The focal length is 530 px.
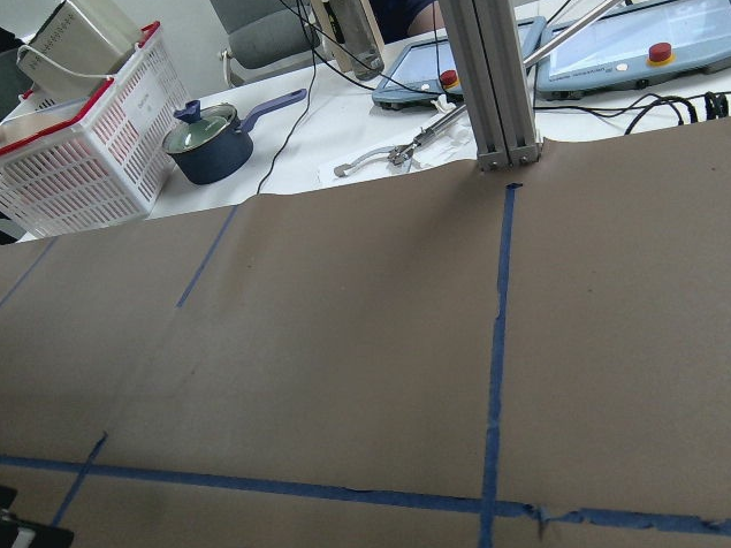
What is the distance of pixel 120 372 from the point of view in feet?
1.979

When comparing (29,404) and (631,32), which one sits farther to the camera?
(631,32)

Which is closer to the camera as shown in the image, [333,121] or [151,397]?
[151,397]

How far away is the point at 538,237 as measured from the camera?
0.502 meters

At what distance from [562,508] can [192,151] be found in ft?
2.789

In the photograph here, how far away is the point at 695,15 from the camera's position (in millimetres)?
754

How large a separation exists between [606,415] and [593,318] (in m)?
0.083

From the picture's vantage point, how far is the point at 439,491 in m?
0.385

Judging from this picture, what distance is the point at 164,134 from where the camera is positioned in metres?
1.096

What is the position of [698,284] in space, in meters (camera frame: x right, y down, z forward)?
(0.258, 0.009, 0.412)

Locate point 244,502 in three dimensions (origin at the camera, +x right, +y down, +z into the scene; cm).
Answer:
(-9.9, 18.7, 43.8)

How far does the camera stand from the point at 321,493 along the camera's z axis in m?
0.417

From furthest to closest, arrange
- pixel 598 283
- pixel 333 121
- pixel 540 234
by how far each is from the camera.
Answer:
pixel 333 121
pixel 540 234
pixel 598 283

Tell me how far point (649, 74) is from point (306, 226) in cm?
50.2

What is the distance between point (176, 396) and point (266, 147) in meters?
0.615

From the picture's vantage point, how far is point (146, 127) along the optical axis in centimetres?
104.5

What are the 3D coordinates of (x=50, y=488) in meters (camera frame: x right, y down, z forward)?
(-0.313, 0.213, 0.528)

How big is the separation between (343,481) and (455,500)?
3.55 inches

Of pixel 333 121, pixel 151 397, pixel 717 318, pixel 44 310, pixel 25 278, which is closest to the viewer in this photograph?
pixel 717 318

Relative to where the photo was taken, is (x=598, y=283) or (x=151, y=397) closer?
(x=598, y=283)

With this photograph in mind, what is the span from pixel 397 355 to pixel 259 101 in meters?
0.867

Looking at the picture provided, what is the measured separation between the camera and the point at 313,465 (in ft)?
1.430

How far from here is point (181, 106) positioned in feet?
3.832
